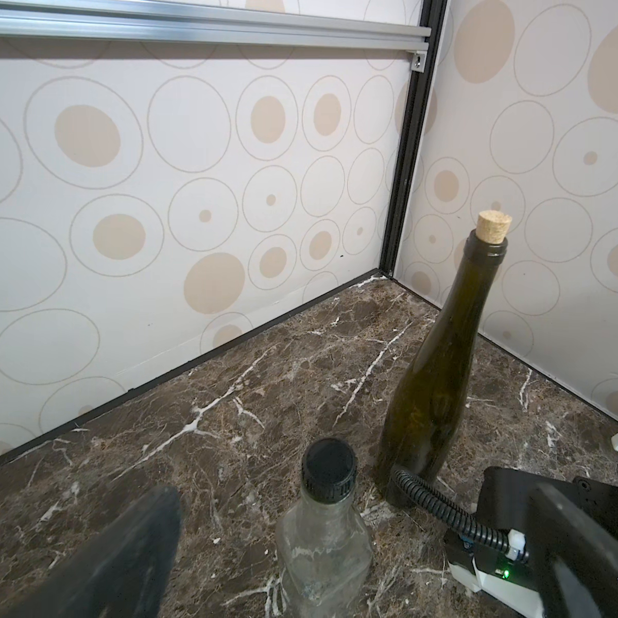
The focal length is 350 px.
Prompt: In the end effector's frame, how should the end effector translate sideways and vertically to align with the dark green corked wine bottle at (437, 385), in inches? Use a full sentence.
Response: Aligning the claw with the dark green corked wine bottle at (437, 385) in the gripper's frame takes 3.1 inches to the right and 4.4 inches down.

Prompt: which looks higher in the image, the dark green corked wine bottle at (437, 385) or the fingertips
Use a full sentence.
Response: The dark green corked wine bottle at (437, 385) is higher in the image.

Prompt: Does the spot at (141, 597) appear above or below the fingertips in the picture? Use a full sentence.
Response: In the picture, the spot at (141, 597) is below the fingertips.

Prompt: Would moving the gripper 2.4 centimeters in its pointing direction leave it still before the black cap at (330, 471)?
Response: yes

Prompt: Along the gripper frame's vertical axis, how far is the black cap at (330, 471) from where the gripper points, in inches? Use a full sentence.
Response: The up/down move of the end effector in its own frame that lines it up with the black cap at (330, 471) is 2.2 inches down.

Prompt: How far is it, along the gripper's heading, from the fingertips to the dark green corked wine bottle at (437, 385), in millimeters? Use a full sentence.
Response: Moving straight along its axis, the tool tip reaches the level of the dark green corked wine bottle at (437, 385) after 186 millimeters.

